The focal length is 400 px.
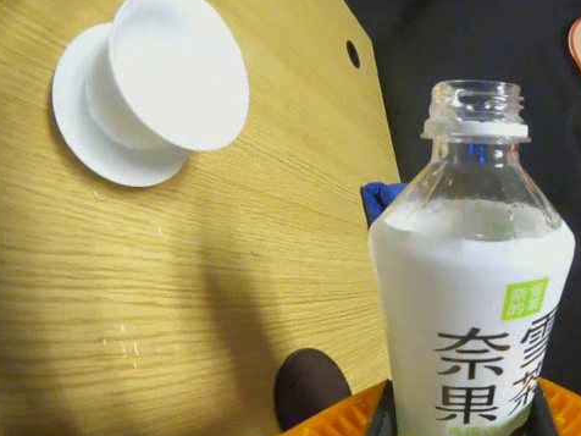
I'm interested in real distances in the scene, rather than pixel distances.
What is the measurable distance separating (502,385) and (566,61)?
0.592 metres

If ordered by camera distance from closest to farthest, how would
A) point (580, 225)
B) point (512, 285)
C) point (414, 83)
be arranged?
point (512, 285) → point (580, 225) → point (414, 83)

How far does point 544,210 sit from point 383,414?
8.7 centimetres

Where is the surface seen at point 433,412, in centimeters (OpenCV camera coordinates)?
(3.4, 6.2, 9.0)

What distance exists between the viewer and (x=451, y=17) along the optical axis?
557 millimetres

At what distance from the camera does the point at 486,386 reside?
80mm

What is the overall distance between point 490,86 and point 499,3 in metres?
0.656

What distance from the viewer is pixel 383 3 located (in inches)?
25.07

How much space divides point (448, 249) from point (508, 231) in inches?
0.55

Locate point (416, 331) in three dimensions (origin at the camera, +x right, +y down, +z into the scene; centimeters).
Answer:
(2.9, 3.1, 8.6)

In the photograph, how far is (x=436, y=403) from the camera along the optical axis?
0.291 ft

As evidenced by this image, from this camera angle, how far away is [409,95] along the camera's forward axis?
572 millimetres

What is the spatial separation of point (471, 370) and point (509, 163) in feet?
0.194

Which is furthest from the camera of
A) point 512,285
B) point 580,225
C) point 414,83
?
point 414,83

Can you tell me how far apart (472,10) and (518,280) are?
0.681 metres

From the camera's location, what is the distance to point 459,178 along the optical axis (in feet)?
0.269

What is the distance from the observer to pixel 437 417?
9.0 centimetres

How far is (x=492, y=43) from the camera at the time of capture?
0.508 m

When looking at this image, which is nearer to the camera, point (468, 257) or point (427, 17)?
point (468, 257)

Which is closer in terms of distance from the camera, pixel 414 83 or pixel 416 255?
pixel 416 255

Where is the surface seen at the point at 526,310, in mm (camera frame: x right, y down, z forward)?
(51, 25, 73)

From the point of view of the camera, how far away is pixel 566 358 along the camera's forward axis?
353 millimetres

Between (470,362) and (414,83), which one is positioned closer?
(470,362)
